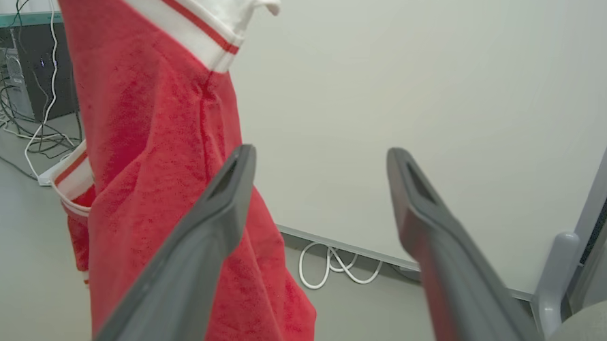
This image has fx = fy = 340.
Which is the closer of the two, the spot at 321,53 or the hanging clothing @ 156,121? hanging clothing @ 156,121
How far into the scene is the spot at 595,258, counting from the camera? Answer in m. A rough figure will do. 0.59
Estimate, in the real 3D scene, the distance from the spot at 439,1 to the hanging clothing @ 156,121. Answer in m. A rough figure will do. 0.55
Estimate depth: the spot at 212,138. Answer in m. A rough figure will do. 0.13
